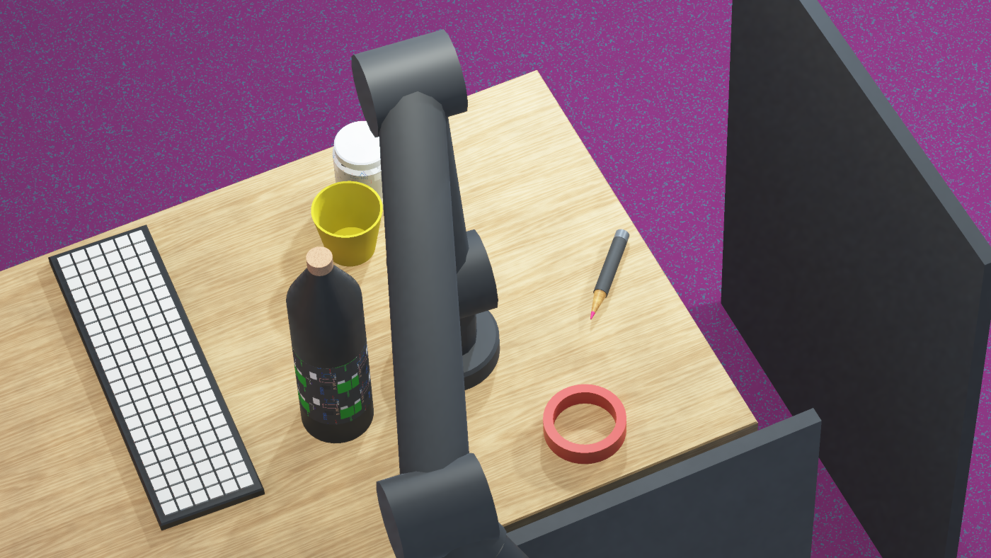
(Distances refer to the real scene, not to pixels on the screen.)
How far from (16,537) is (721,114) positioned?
1654 mm

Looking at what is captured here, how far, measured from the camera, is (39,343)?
4.236 meters

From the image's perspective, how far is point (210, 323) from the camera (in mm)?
4246

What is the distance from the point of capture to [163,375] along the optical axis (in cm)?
418.0

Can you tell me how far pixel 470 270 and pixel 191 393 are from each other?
38.5 cm

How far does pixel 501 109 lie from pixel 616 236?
0.266 meters

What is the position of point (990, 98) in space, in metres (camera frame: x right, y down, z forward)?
(0.766, -0.280, 5.328)

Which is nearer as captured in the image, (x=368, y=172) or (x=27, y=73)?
(x=368, y=172)

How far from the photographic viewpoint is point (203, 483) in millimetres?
4087

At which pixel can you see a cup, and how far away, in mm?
(348, 221), 4318 mm

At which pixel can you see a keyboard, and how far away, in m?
(156, 377), 4.182 m

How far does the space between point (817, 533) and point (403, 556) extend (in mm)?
1317

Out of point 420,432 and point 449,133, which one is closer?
point 420,432

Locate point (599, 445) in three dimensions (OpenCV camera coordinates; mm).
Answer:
(124, 197, 4091)

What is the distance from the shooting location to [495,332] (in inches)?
164.63

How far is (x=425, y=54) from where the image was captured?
12.737 ft

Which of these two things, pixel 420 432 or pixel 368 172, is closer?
pixel 420 432

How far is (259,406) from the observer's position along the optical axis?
416.8 cm

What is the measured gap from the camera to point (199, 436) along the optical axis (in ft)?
13.543
